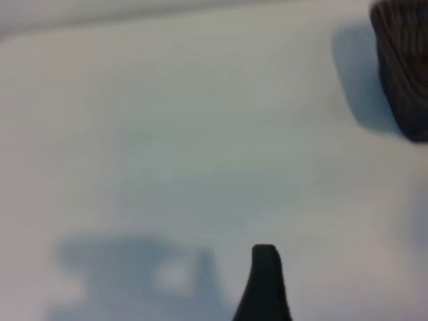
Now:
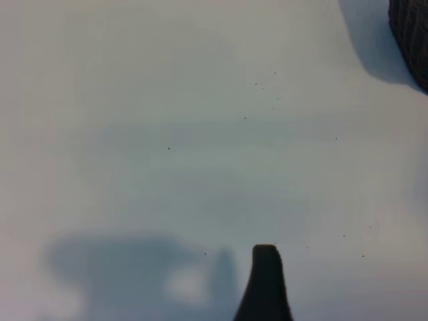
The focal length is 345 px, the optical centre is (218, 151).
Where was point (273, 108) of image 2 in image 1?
[281, 169]
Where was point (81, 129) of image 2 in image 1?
[123, 193]
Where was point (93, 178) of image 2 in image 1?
[135, 236]
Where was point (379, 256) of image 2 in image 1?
[372, 300]
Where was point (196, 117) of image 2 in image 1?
[217, 179]
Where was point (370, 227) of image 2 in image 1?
[364, 274]
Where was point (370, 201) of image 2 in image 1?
[364, 251]
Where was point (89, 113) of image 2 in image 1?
[129, 179]
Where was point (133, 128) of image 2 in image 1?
[165, 191]
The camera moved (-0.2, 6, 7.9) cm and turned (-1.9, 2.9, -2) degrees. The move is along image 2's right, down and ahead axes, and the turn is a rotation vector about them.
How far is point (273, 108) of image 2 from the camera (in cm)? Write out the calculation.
In image 1: (281, 169)
Lens distortion: small
Without the rotation = (281, 169) rotated by (1.9, -2.9, 2) degrees = (263, 159)
Disparity in y = 159 - 108 = 51 px
Pixels from centre = 159 - 151 = 8 px
Depth = (focal length * move down - pixels from centre * move ahead) / disparity = (345 * 6 - 8 * 7.9) / 51 = (2070 - 63.2) / 51 = 2006.8 / 51 = 39.3 cm
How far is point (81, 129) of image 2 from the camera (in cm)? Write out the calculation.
In image 1: (123, 193)
Lens distortion: small
Without the rotation = (123, 193) rotated by (1.9, -2.9, 2) degrees = (103, 178)
Disparity in y = 178 - 129 = 49 px
Pixels from centre = 178 - 151 = 27 px
Depth = (focal length * move down - pixels from centre * move ahead) / disparity = (345 * 6 - 27 * 7.9) / 49 = (2070 - 213.3) / 49 = 1856.7 / 49 = 37.9 cm
